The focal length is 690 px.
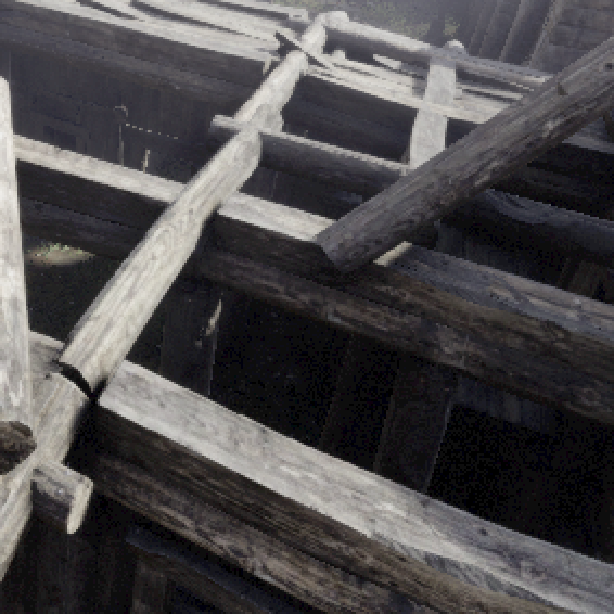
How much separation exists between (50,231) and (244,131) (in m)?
2.38

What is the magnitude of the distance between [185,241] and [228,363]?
23.4 feet

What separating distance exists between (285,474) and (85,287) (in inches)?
386

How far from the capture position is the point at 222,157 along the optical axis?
6.90m

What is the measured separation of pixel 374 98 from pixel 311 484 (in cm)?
630

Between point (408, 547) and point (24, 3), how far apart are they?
911 cm

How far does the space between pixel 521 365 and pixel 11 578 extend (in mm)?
4431

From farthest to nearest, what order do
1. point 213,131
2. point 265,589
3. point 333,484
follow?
point 213,131, point 265,589, point 333,484

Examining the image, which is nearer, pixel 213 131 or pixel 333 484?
pixel 333 484

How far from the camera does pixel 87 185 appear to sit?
6.19m

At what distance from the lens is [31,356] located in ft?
14.1

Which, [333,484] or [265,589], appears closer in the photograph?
[333,484]

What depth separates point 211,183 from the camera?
6.49 metres

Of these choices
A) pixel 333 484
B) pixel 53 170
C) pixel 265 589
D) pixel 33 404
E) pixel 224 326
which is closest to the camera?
pixel 33 404

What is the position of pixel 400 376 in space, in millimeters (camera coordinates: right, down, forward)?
(793, 589, 6813)

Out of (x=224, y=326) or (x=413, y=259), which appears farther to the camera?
(x=224, y=326)

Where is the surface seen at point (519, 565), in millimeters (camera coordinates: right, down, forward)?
(1090, 1354, 4288)

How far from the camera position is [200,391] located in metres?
7.44

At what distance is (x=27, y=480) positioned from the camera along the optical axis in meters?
3.87

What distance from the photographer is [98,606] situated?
5434 mm

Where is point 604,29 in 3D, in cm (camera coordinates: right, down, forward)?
(480, -466, 1206)

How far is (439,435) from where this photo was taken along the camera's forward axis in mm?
6991

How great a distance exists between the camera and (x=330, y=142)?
497 inches
